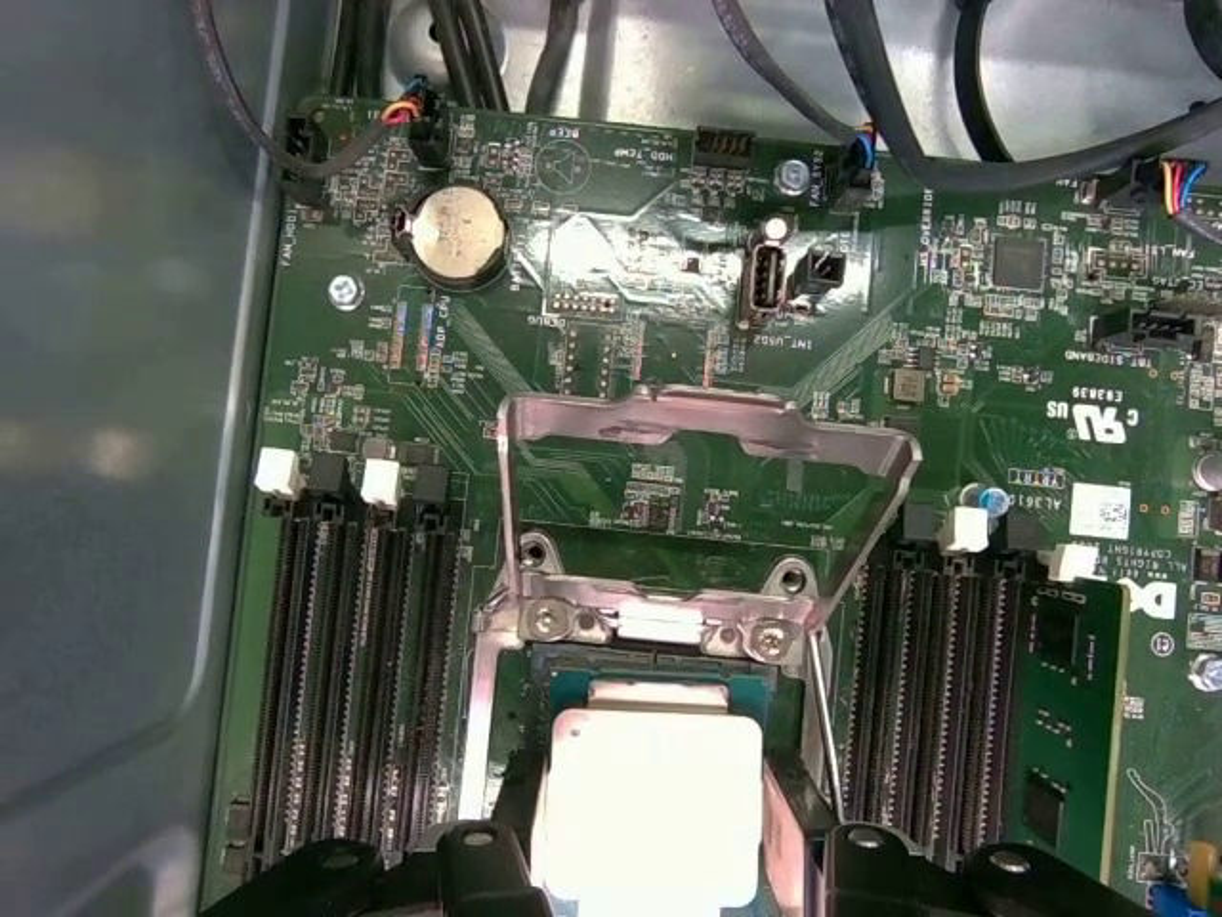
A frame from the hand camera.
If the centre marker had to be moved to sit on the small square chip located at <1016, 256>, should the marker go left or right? Right
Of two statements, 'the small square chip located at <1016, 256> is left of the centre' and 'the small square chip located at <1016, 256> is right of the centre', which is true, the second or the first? The second
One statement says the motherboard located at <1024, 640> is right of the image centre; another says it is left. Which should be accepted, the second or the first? The first
